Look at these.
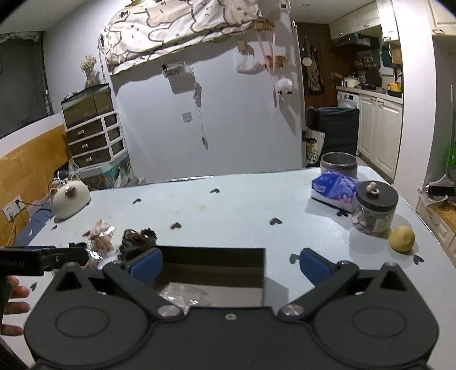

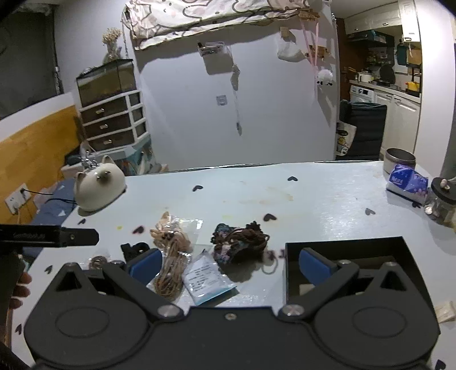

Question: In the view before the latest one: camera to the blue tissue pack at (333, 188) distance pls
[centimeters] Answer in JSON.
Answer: {"estimate_cm": 45.8}

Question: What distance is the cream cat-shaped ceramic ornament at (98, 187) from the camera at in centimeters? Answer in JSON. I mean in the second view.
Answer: {"estimate_cm": 51.9}

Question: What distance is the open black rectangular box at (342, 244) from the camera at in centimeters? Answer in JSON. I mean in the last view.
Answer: {"estimate_cm": 27.5}

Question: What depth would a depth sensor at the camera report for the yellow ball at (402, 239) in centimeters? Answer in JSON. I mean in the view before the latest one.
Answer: {"estimate_cm": 30.1}

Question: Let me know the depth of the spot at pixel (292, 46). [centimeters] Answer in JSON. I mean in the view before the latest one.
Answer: {"estimate_cm": 92.5}

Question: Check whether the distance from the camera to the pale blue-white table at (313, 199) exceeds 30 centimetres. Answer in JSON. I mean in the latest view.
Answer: {"estimate": true}

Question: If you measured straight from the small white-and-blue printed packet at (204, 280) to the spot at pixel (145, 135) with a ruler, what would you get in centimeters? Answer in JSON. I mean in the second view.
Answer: {"estimate_cm": 108.8}

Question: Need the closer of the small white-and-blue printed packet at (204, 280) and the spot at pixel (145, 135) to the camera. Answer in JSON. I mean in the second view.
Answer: {"estimate": "small white-and-blue printed packet at (204, 280)"}

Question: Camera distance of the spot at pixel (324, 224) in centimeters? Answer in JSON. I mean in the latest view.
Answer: {"estimate_cm": 40.3}

